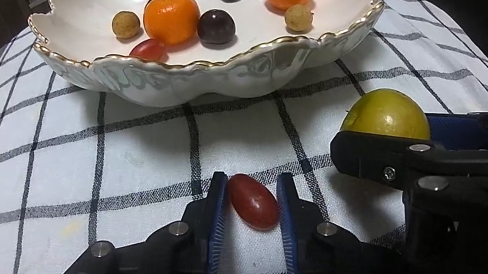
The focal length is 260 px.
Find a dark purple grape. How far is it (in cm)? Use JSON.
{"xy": [216, 23], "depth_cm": 17.6}
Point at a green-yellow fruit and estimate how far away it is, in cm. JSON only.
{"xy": [383, 111], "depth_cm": 10.2}
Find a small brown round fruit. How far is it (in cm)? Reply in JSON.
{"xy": [124, 23], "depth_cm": 18.8}
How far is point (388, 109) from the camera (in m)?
0.10
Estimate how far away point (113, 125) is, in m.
0.15
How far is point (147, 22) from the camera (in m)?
0.17
